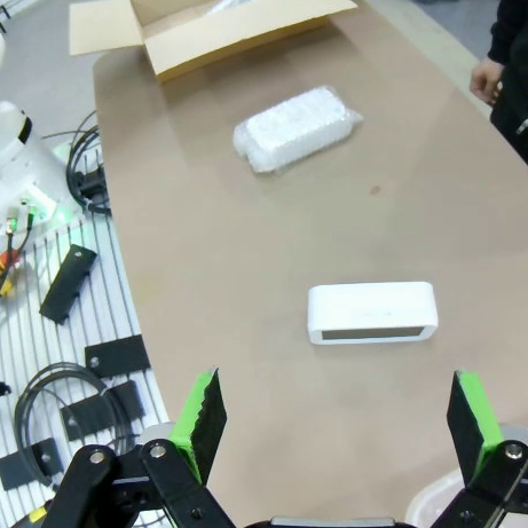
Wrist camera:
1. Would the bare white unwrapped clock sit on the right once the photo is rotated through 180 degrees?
no
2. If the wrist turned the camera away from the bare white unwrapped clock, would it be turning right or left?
left
